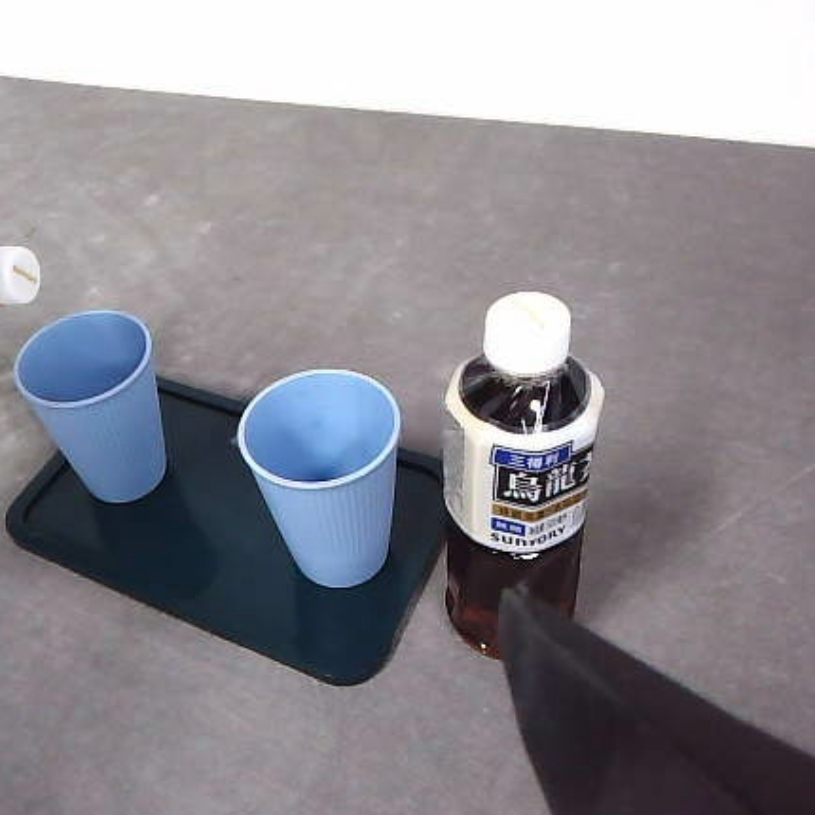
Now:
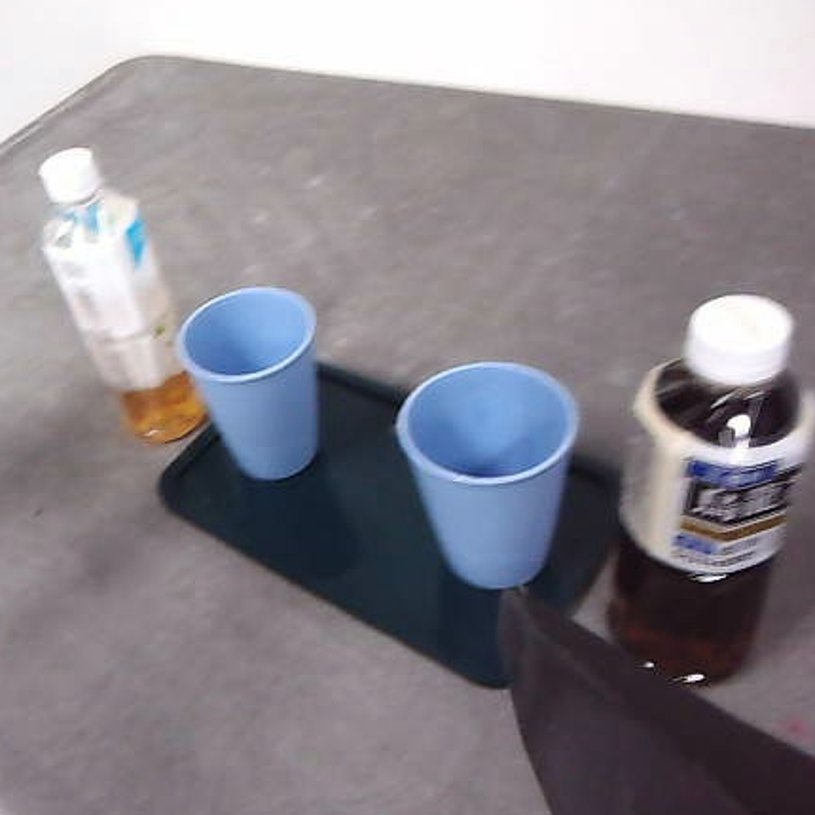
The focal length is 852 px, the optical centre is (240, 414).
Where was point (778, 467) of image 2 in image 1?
[571, 448]
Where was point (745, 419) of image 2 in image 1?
[539, 406]
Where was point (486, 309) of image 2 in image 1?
[321, 317]
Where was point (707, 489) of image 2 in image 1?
[513, 475]
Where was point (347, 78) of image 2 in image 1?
[177, 97]
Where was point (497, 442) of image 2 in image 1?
[332, 446]
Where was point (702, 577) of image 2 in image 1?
[519, 556]
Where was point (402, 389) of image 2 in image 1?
[245, 400]
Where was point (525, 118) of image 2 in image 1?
[348, 131]
